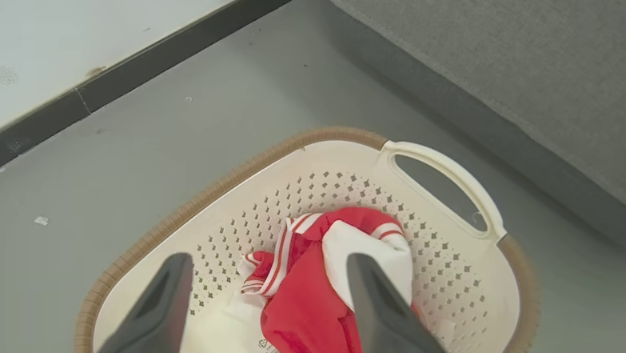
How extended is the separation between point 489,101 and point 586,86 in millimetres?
83

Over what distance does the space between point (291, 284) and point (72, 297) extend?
23.6cm

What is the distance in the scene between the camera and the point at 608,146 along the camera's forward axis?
0.336 m

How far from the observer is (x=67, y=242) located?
0.407 metres

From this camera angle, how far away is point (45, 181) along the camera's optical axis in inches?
17.56

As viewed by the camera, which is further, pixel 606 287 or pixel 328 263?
pixel 606 287

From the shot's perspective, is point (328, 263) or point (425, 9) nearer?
point (328, 263)

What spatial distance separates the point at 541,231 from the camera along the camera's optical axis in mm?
484

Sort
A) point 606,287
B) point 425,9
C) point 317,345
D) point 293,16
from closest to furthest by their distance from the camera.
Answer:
point 317,345 < point 425,9 < point 606,287 < point 293,16

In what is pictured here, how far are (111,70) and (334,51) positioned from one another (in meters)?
0.321

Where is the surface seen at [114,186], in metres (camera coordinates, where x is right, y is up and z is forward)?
(-0.241, -0.011, 0.452)

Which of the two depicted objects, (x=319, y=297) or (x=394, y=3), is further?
(x=394, y=3)

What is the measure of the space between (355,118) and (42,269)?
424mm

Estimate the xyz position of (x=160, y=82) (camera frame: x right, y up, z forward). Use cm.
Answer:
(-21.8, 13.3, 54.8)

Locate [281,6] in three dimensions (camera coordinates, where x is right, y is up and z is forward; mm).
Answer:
(-52, 275, 653)

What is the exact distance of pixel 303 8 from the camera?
657 millimetres

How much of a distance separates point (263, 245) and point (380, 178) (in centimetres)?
13.6

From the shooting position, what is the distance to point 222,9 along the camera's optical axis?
1.859 feet

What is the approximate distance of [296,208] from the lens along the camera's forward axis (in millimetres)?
382

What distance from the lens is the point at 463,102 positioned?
1.402 ft

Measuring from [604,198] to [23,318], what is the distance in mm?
572

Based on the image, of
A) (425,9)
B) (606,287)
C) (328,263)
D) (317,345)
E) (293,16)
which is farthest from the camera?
(293,16)

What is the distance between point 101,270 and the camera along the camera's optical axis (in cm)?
39.4
